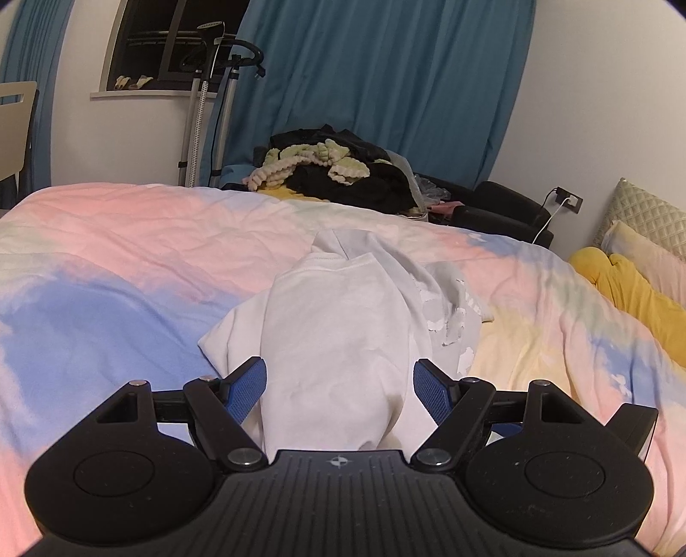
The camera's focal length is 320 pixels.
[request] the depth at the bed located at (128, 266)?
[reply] 32.8 cm
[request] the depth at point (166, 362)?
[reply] 23.8 cm
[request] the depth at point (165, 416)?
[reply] 8.3 cm
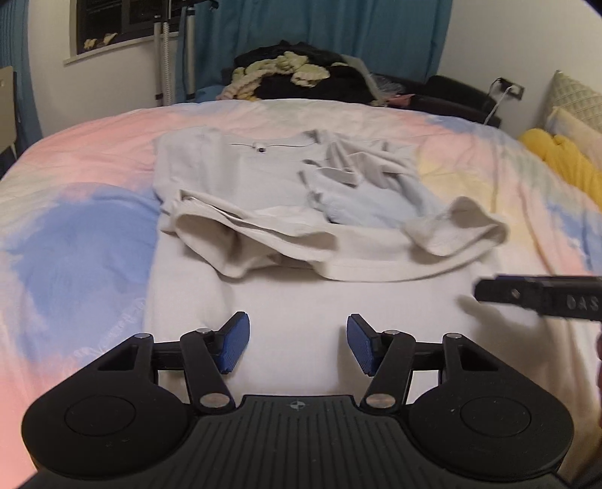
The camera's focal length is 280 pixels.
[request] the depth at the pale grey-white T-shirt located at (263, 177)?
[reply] 32.5 cm
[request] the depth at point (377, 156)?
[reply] 33.7 cm
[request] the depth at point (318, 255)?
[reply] 19.0 cm
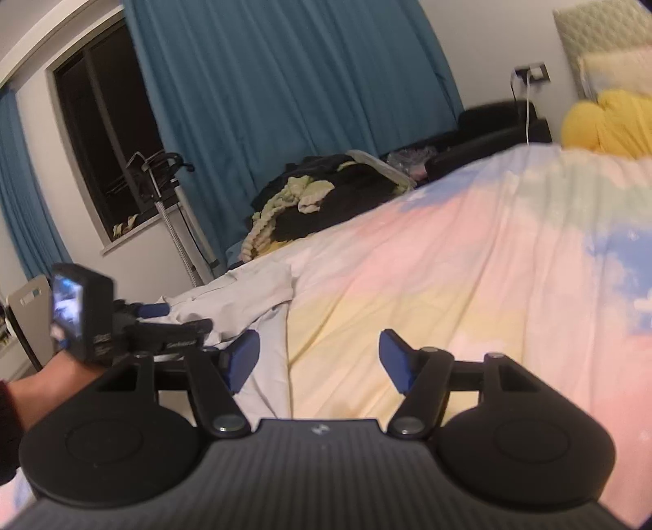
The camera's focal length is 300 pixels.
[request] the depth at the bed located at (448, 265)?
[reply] 36.4 cm
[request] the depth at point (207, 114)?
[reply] 140.5 cm
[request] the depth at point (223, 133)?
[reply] 144.7 cm
